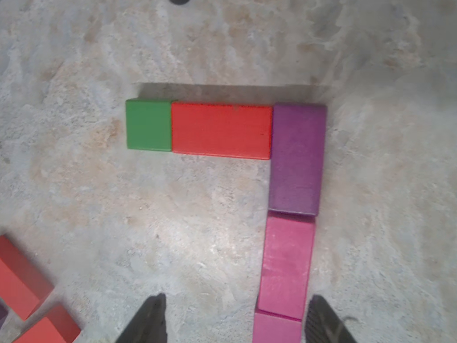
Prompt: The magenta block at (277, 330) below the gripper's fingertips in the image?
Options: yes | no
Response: yes

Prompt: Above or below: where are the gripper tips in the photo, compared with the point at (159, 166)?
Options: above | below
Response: below

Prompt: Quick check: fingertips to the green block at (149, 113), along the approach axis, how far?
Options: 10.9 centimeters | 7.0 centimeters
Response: 10.9 centimeters

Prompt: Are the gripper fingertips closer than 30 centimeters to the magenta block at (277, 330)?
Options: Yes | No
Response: Yes

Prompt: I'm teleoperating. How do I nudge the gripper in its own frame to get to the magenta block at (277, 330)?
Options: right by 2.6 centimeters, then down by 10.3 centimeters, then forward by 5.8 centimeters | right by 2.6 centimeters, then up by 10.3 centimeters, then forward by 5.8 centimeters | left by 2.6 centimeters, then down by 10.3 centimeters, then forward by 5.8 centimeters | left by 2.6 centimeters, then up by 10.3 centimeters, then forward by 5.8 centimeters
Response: right by 2.6 centimeters, then down by 10.3 centimeters, then forward by 5.8 centimeters

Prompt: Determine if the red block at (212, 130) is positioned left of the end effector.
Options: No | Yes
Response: Yes

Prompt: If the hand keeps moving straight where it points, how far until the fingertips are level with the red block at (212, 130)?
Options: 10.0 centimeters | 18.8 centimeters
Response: 10.0 centimeters

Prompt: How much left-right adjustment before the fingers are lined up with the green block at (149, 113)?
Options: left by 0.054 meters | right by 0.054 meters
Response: left by 0.054 meters

